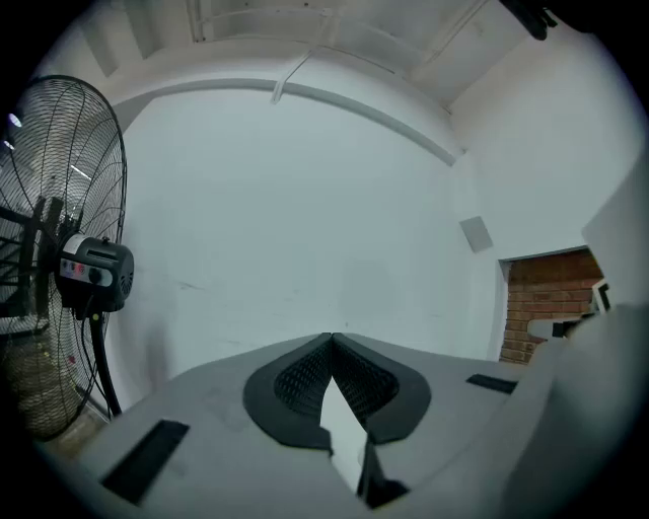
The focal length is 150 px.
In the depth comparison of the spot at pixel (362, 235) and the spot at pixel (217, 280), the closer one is the spot at pixel (217, 280).
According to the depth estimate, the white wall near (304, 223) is 51.6cm from the camera.
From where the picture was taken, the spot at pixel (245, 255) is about 45.3cm away.
